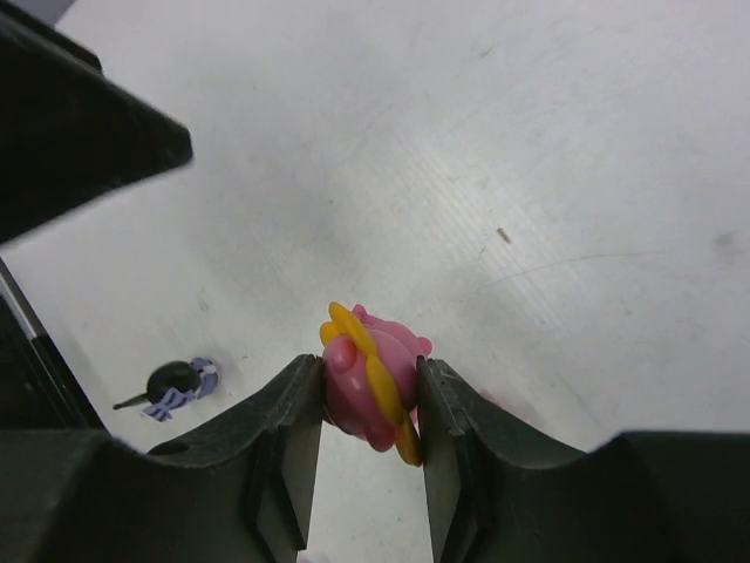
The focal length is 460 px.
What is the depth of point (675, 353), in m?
0.280
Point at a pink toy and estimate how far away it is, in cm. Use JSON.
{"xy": [349, 401], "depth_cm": 12.5}
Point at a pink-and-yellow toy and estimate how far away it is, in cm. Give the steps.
Pixel: (370, 352)
Edges: (325, 379), (416, 387)
Apparent size = sqrt((416 - 325)^2 + (387 - 379)^2) = 91 px
Actual size: about 2.6 cm
Depth = focal length * actual size / apparent size = 460 * 2.6 / 91 = 13.1 cm
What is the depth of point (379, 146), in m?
0.327
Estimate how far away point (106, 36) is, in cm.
38.6
